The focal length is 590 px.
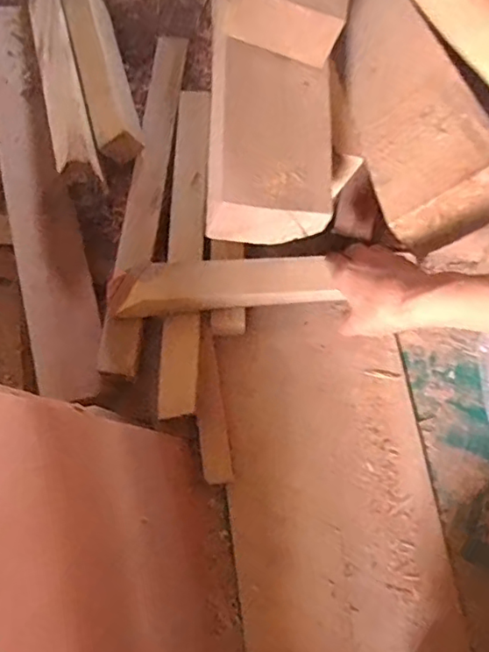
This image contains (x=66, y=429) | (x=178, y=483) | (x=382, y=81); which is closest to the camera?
(x=66, y=429)

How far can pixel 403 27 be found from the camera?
68.2cm

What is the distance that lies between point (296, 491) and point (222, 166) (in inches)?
14.16

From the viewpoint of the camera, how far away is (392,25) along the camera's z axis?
2.281ft

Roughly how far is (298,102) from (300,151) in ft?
0.22

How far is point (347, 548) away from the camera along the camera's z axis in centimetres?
64.0

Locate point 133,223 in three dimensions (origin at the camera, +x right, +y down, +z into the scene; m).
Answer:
(-0.131, -0.120, 0.700)

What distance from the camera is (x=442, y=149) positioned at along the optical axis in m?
0.57

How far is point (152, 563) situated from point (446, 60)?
23.06 inches

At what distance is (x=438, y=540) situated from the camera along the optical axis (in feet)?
2.12

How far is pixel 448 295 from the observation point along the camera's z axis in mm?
480

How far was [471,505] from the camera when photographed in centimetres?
66.5

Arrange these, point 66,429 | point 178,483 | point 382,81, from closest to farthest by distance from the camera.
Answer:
1. point 66,429
2. point 178,483
3. point 382,81

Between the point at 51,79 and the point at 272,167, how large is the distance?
374 mm

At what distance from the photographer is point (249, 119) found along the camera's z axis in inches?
24.17

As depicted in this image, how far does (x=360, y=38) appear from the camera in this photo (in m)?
0.73

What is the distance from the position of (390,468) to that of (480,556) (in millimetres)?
132

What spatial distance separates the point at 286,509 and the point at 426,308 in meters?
0.29

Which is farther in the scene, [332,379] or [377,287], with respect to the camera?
[332,379]

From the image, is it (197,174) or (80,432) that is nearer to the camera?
(80,432)

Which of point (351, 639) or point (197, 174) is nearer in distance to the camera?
point (351, 639)

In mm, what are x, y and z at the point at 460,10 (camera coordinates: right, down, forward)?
(214, -313, 606)

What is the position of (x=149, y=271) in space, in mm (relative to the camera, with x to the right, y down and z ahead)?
(-104, -60, 646)
